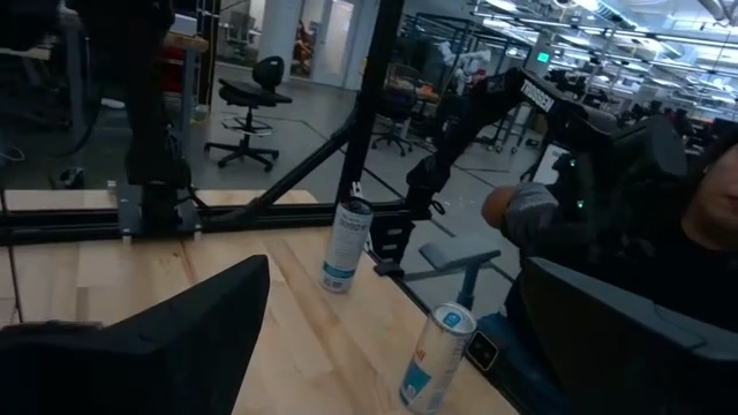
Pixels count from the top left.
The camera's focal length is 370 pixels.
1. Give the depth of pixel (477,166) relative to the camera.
4.60 m
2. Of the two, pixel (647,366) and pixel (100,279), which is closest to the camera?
pixel (647,366)
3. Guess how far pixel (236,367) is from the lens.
0.08 m
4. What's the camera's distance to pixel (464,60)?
4.66 m
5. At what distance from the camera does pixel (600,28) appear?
4.51 m
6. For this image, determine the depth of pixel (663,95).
4.13 m
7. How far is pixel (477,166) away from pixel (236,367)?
4.75 m
